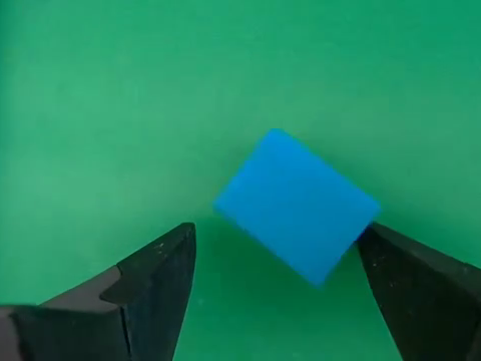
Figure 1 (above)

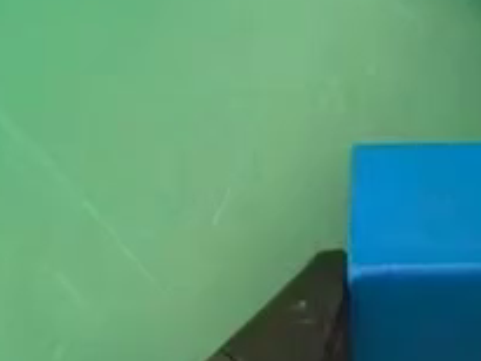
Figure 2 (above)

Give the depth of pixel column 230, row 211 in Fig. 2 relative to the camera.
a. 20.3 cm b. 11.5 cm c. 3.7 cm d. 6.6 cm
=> b
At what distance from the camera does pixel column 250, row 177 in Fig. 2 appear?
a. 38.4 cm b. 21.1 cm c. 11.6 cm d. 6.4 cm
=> c
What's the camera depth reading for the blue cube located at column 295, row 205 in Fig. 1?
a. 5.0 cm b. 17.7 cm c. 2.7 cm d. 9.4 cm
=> d
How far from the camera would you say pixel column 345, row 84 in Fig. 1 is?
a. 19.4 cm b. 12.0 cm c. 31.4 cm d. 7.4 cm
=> b
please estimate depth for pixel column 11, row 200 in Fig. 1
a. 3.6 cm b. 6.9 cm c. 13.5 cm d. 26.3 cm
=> c
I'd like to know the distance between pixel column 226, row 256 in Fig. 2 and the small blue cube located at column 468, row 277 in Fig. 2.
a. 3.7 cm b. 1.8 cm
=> a
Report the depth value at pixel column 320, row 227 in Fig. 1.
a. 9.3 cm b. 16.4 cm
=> a
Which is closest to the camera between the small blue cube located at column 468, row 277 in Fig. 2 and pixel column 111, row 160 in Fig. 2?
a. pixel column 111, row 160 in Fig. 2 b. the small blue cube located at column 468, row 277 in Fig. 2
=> b
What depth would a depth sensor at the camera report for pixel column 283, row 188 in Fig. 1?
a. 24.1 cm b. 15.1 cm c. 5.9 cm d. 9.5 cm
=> d
